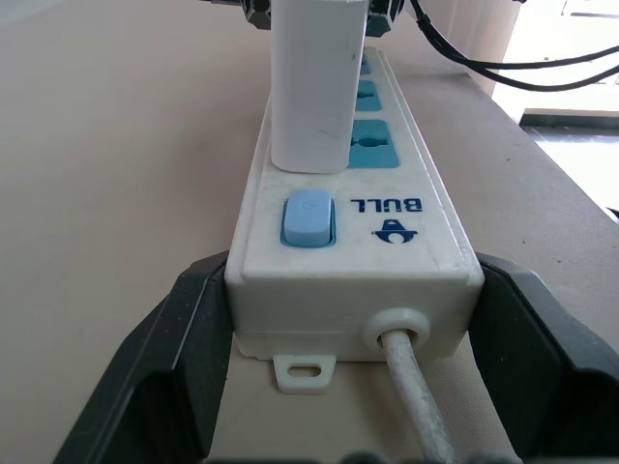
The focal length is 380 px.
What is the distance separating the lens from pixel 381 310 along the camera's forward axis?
0.088m

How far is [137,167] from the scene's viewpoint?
184mm

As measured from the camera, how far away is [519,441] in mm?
71

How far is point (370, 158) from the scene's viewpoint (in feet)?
0.393

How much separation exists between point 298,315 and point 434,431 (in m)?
0.037

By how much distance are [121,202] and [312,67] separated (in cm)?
11.0

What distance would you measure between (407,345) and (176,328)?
0.052m

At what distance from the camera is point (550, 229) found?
15.4 cm

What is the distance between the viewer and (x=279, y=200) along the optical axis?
10.4 cm

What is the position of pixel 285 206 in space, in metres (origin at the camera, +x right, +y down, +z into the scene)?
(-0.006, -0.007, 0.099)

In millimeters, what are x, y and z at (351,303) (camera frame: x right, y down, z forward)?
(9, 16, 87)

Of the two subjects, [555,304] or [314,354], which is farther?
[314,354]

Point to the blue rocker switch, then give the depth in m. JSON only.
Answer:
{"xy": [307, 218], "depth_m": 0.092}

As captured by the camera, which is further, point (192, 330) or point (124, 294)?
point (124, 294)

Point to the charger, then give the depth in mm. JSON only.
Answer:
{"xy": [311, 83], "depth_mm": 96}

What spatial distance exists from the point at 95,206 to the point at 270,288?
0.114 metres

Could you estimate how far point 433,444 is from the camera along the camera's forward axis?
2.79 inches

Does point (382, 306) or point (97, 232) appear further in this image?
point (97, 232)

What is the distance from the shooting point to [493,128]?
22.7cm
